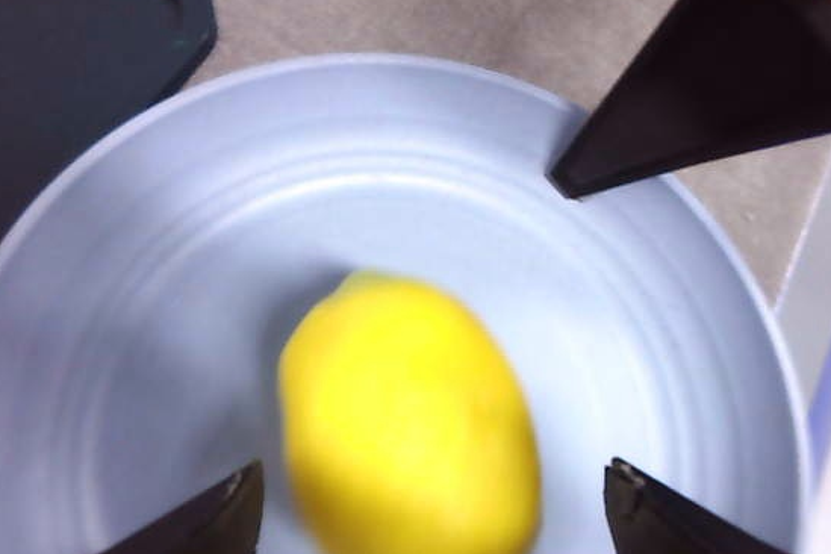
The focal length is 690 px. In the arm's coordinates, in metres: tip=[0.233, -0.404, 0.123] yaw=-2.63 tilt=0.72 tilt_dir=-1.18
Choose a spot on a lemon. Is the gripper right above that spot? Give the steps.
Lemon: pixel (407, 442)
Going straight down, the gripper lands at: (425, 500)
Error right in the image ~ -0.004 m
Error up in the image ~ 0.013 m
Image right, in the arm's axes = (cos(yaw), sin(yaw)) = (cos(-2.63), sin(-2.63)) = (-0.872, -0.490)
Image up, in the arm's axes = (-sin(yaw), cos(yaw)) = (0.490, -0.872)
Move = error right * image right + error up * image up = -0.004 * (-0.872, -0.490) + 0.013 * (0.490, -0.872) = (0.010, -0.009) m
Goal = tip + move = (0.233, -0.404) + (0.010, -0.009) = (0.243, -0.413) m
Distance to move = sqrt(0.010**2 + (-0.009)**2) = 0.013 m
Lined up (within 0.02 m)? 0.013 < 0.02, so yes
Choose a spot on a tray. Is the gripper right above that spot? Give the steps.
Tray: pixel (47, 87)
Going straight down, the gripper lands at: (425, 500)
Error right in the image ~ -0.134 m
Error up in the image ~ 0.158 m
Image right, in the arm's axes = (cos(yaw), sin(yaw)) = (cos(-2.63), sin(-2.63)) = (-0.872, -0.490)
Image up, in the arm's axes = (-sin(yaw), cos(yaw)) = (0.490, -0.872)
Move = error right * image right + error up * image up = -0.134 * (-0.872, -0.490) + 0.158 * (0.490, -0.872) = (0.194, -0.072) m
Goal = tip + move = (0.233, -0.404) + (0.194, -0.072) = (0.427, -0.476) m
Distance to move = sqrt(0.194**2 + (-0.072)**2) = 0.207 m
Lined up (within 0.02 m)? 0.207 >= 0.02, so no
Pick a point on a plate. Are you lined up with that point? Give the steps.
Plate: pixel (124, 315)
Going straight down, the gripper lands at: (425, 500)
Error right in the image ~ -0.085 m
Error up in the image ~ 0.058 m
Image right, in the arm's axes = (cos(yaw), sin(yaw)) = (cos(-2.63), sin(-2.63)) = (-0.872, -0.490)
Image up, in the arm's axes = (-sin(yaw), cos(yaw)) = (0.490, -0.872)
Move = error right * image right + error up * image up = -0.085 * (-0.872, -0.490) + 0.058 * (0.490, -0.872) = (0.103, -0.009) m
Goal = tip + move = (0.233, -0.404) + (0.103, -0.009) = (0.336, -0.413) m
Distance to move = sqrt(0.103**2 + (-0.009)**2) = 0.103 m
Lined up (within 0.02 m)? 0.103 >= 0.02, so no
